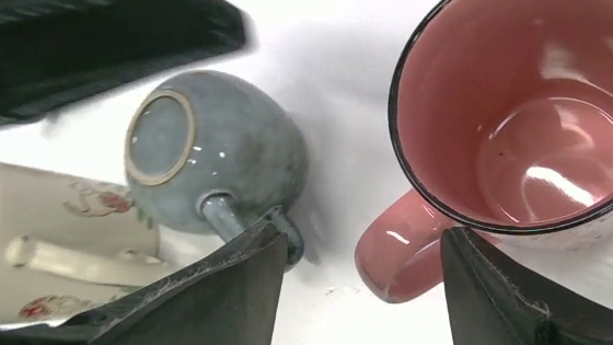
gripper pushed 0.081 m where it points... still short of the cream mug seen at <9, 232>? True or false? -> false
Tell me which way, left or right, the TCP should go for the inverted grey-blue mug seen at <209, 149>. -> left
Determine the left-right offset of the cream mug seen at <9, 232> from the fingertips. [meters] -> 0.203 m to the left
